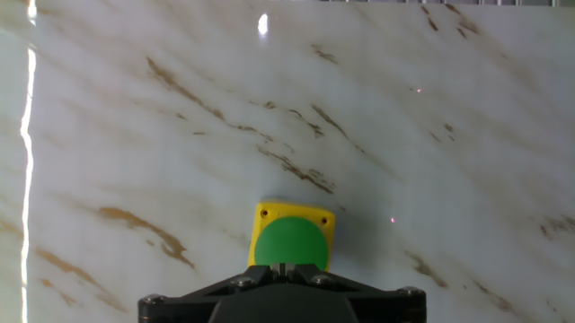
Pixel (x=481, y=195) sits 40.6 cm from the camera.
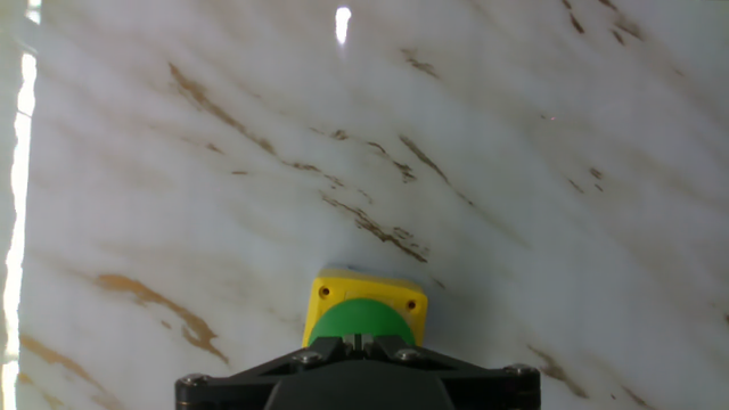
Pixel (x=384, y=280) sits 30.5 cm from the camera.
